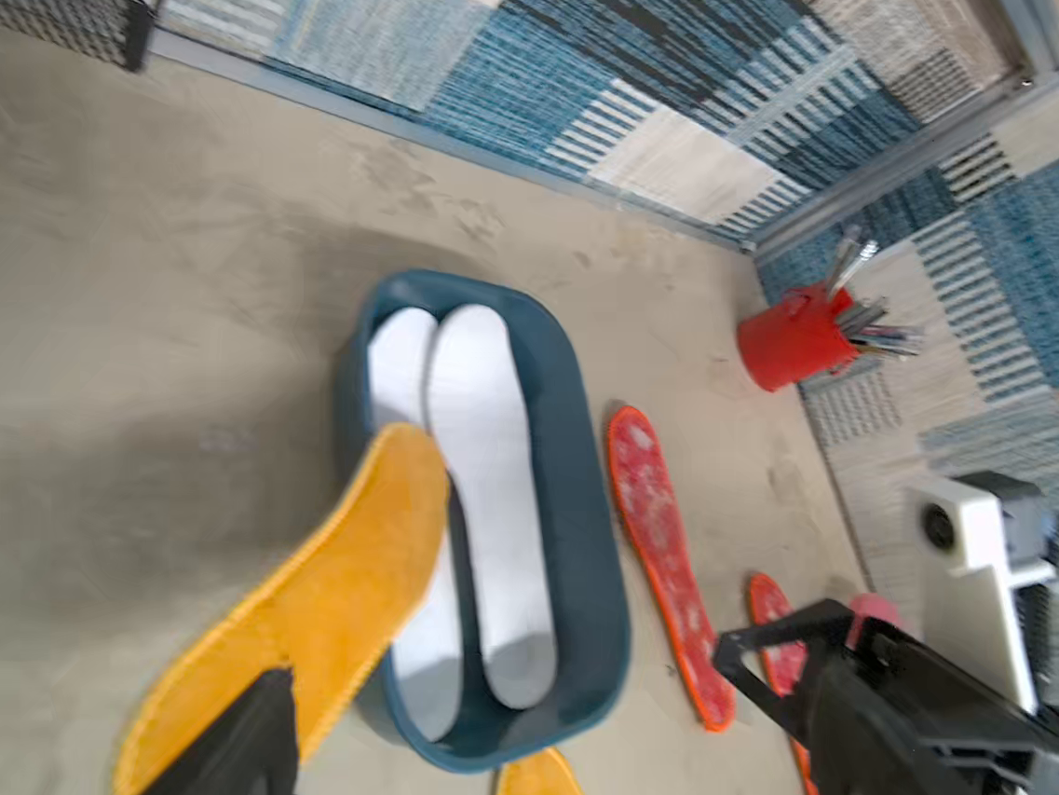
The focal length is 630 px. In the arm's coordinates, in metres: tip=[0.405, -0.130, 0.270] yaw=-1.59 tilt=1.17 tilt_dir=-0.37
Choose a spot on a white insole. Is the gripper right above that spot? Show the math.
White insole: pixel (478, 418)
Going straight down, the gripper lands at: (171, 739)
Offset right in the image ≈ 0.122 m
Offset up in the image ≈ 0.166 m
Image right, in the arm's axes = (cos(yaw), sin(yaw)) = (cos(-1.59), sin(-1.59)) = (-0.019, -1.000)
Image up, in the arm's axes = (-sin(yaw), cos(yaw)) = (1.000, -0.019)
Move = offset right × image right + offset up × image up = 0.122 × (-0.019, -1.000) + 0.166 × (1.000, -0.019) = (0.164, -0.125) m
Goal = tip + move = (0.405, -0.130) + (0.164, -0.125) = (0.569, -0.255) m
Distance to move = √(0.164² + (-0.125)²) = 0.206 m
Lined up (within 0.02 m)? 0.206 ≥ 0.02, so no
